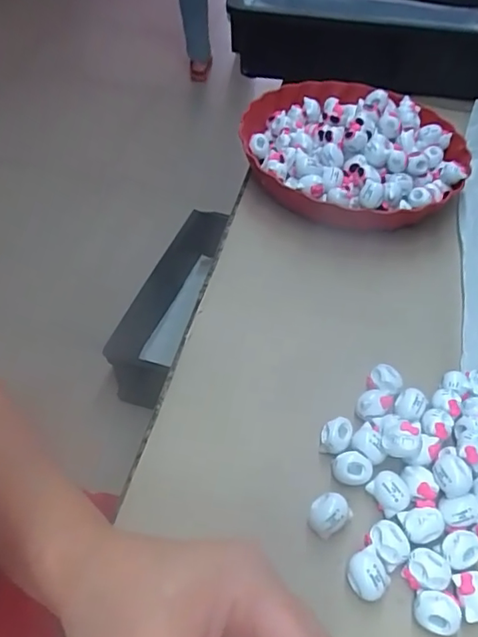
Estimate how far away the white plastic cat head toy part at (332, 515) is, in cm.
33.0
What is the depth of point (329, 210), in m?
0.532
